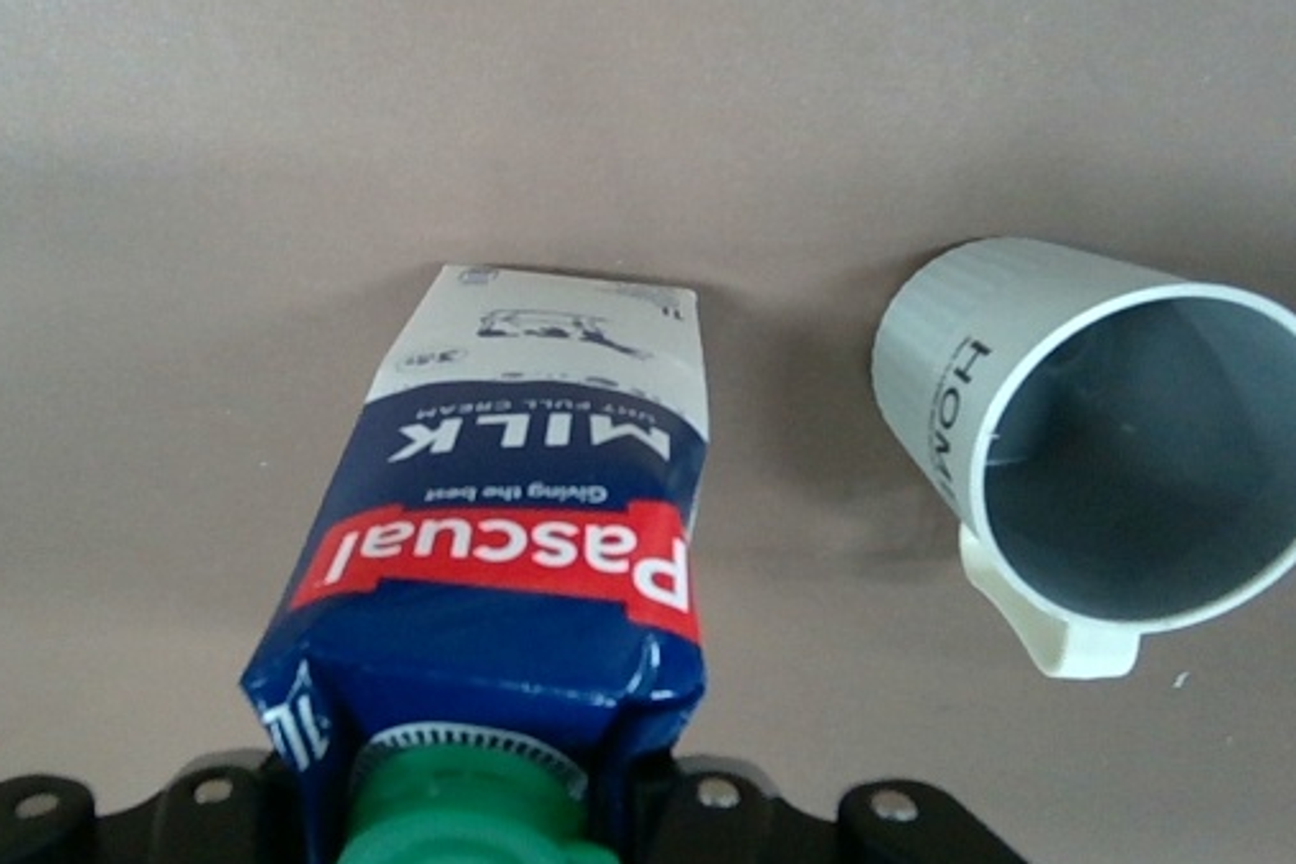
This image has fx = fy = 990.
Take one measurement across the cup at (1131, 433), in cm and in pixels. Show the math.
True size ≈ 10.8 cm
Endpoints: (1017, 237), (1234, 608)
Apparent size = √((1234 - 1017)² + (608 - 237)²) = 430 px
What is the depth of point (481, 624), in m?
0.12
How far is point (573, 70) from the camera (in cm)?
29.0
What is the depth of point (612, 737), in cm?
11.8
